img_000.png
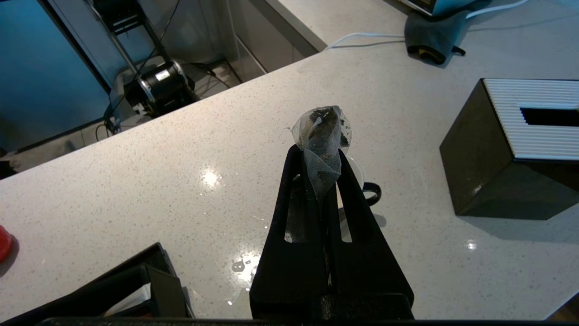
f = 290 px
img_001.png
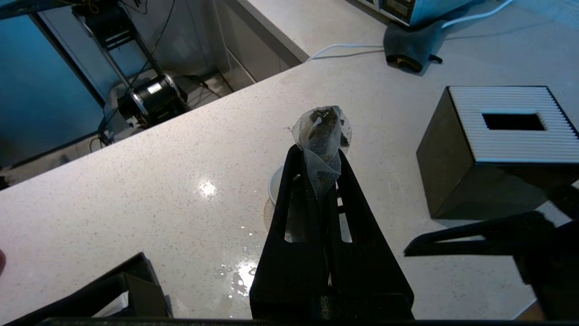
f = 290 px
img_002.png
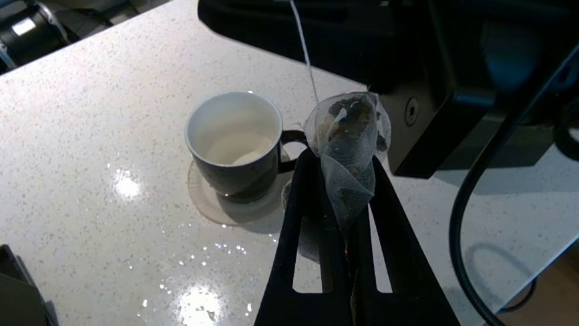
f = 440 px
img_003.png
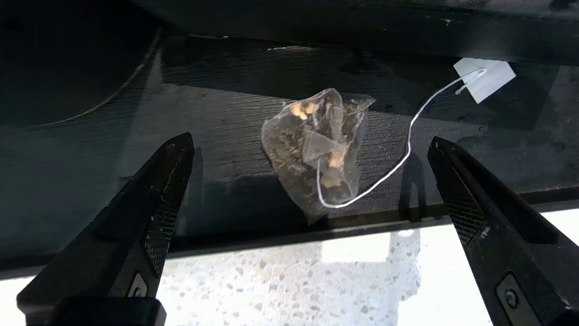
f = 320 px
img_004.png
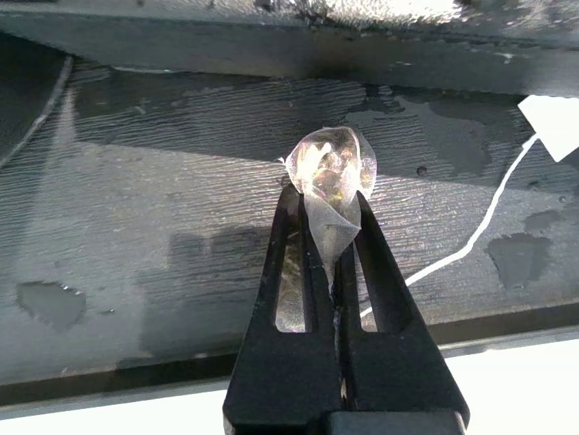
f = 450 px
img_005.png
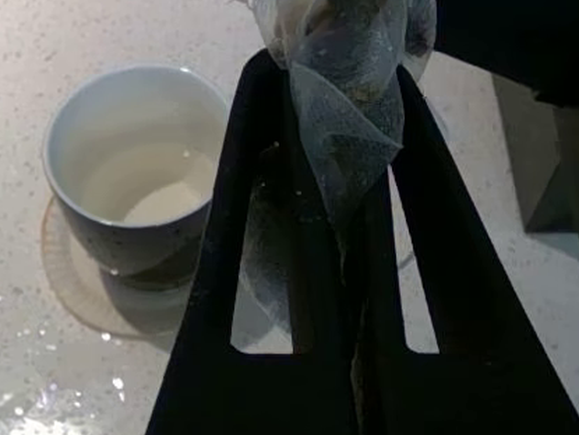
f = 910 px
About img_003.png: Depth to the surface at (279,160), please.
14.2 centimeters
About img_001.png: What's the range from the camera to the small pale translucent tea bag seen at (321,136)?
11.6 centimeters
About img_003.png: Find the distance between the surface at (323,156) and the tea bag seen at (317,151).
0.3 centimeters
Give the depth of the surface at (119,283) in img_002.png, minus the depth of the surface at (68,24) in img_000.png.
-80.8 centimeters
